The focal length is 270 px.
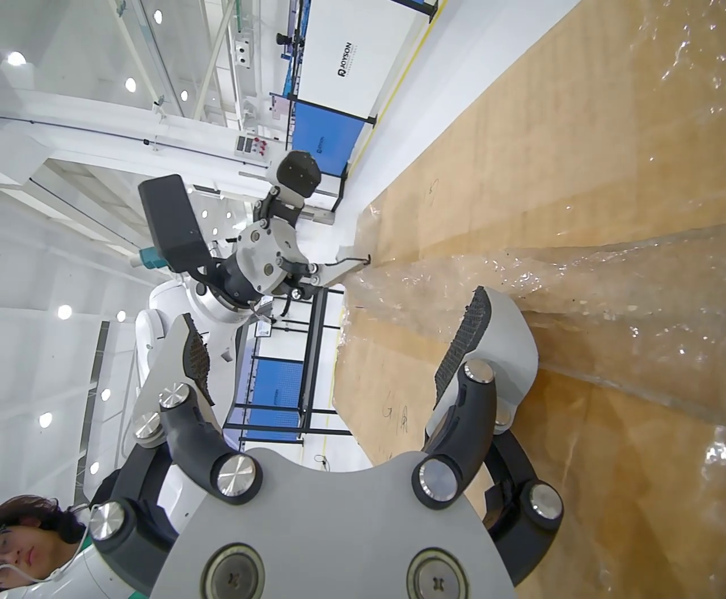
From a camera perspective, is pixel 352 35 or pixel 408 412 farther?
pixel 352 35

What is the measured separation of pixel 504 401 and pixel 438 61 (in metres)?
2.636

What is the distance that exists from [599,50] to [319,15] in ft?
11.011

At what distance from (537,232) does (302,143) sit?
437.8 cm

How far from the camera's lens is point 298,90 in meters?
3.143

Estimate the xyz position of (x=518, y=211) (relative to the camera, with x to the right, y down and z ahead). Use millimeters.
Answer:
(67, -31, 103)

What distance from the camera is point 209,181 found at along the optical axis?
3919mm

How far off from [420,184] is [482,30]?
6.628 feet

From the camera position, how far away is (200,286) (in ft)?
0.917

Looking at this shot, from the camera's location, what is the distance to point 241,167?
3903 mm

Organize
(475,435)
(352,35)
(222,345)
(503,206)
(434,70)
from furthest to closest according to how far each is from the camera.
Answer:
(352,35)
(434,70)
(222,345)
(503,206)
(475,435)

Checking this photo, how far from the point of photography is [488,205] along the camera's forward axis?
0.120 m

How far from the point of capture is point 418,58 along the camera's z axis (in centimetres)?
233.1

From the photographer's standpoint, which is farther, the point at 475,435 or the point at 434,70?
the point at 434,70

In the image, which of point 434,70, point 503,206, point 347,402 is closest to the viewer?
point 503,206

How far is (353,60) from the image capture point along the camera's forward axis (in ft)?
8.990

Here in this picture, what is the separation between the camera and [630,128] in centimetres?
6.6

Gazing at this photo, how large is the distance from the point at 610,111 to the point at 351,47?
3.483 m

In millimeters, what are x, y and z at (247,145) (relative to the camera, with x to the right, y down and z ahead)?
(-1407, -2038, 3785)

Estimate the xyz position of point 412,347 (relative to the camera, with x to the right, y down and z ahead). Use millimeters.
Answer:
(41, 37, 176)

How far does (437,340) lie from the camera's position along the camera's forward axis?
0.502ft

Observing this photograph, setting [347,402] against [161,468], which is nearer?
[161,468]

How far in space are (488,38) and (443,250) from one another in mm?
1982
